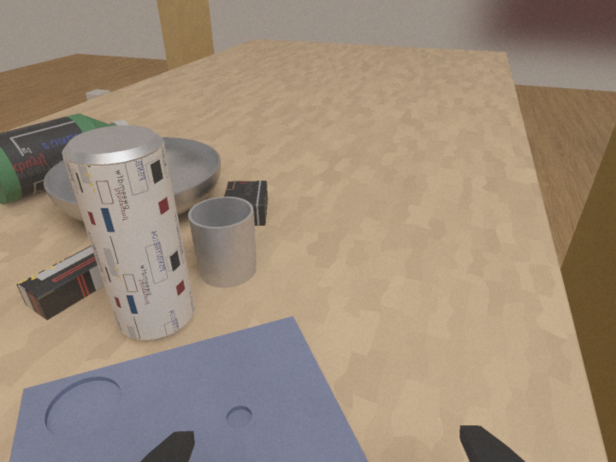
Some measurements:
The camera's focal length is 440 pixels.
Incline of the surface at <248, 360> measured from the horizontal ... 0°
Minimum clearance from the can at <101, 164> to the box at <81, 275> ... 0.036 m
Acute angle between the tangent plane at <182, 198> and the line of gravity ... 8°
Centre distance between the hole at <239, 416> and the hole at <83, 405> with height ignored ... 0.088 m
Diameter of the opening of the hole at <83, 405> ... 0.039 m
